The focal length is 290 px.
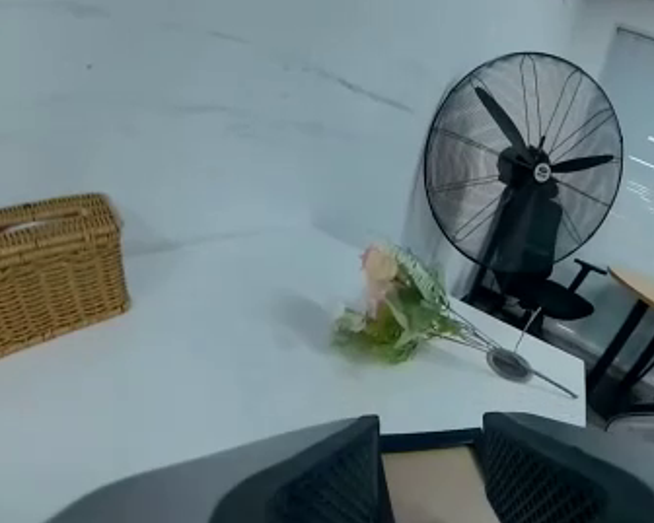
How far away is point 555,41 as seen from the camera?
110.2 centimetres

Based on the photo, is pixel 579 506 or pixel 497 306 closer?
pixel 579 506

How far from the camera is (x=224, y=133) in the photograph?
1.452 feet

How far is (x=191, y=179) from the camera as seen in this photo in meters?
0.442

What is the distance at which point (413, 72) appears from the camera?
24.59 inches

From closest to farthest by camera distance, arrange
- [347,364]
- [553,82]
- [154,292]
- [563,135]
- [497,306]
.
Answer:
[347,364]
[154,292]
[553,82]
[563,135]
[497,306]

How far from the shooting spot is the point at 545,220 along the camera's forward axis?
0.831m

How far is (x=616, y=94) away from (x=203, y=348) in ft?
7.942

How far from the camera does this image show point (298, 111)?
504mm

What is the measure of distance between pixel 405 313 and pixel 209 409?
7.64 inches

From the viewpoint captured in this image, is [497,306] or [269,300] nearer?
[269,300]

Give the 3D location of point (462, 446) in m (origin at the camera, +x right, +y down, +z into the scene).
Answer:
(0.100, 0.153, 0.195)

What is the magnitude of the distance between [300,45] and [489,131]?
0.628 meters

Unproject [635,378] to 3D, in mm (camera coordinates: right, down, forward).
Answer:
(1869, 760, 1086)

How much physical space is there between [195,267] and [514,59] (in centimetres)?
95.2

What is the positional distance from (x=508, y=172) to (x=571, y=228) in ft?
1.088

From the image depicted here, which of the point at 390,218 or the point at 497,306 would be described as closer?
the point at 390,218

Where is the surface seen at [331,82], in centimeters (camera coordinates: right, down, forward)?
(-0.7, -33.1, 51.4)

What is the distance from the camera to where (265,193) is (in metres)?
0.539

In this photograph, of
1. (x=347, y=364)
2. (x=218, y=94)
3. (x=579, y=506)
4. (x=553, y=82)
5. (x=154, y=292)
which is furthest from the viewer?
(x=553, y=82)

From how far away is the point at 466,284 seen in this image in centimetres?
181.6

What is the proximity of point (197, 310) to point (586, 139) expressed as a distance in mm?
1167

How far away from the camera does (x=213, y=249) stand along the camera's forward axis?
475 millimetres
